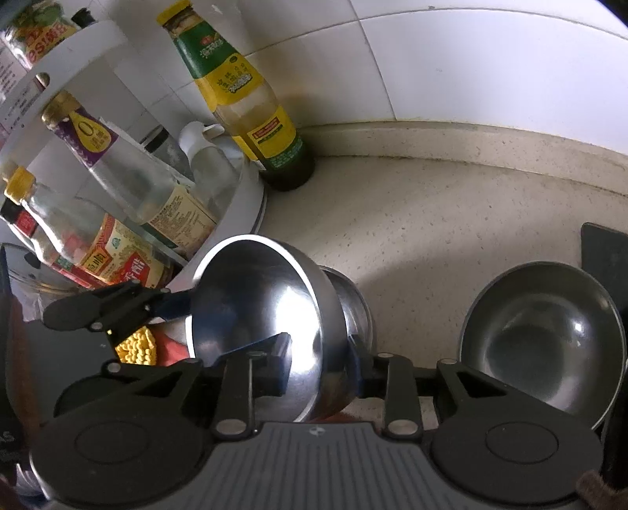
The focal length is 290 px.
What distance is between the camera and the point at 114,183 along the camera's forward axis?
20.2 centimetres

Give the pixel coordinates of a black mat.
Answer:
(605, 251)

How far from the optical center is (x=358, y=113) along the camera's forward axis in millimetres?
287

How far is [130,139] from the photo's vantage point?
0.216 metres

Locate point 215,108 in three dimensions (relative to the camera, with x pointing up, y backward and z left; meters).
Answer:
(0.167, -0.251, 0.101)

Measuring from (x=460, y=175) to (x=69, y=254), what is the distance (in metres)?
0.385

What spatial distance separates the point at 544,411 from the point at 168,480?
0.281ft

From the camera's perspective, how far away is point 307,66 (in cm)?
25.3

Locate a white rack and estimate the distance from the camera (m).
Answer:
(240, 196), 0.304 m

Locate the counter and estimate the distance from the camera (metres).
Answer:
[432, 220], 0.246 metres

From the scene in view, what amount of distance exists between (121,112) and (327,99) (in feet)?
1.250

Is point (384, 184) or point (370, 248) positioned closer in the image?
point (370, 248)

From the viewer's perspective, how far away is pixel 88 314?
12.7cm

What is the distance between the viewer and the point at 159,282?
0.274 metres

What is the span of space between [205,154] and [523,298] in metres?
0.374

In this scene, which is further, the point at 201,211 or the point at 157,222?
the point at 201,211

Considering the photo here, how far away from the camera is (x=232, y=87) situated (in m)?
0.232

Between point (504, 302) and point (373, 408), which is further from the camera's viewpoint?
point (373, 408)

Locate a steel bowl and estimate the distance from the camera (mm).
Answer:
(263, 326), 177 mm

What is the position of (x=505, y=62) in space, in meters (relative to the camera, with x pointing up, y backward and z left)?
(0.172, -0.153, -0.156)

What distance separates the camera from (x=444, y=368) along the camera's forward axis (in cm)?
8.2
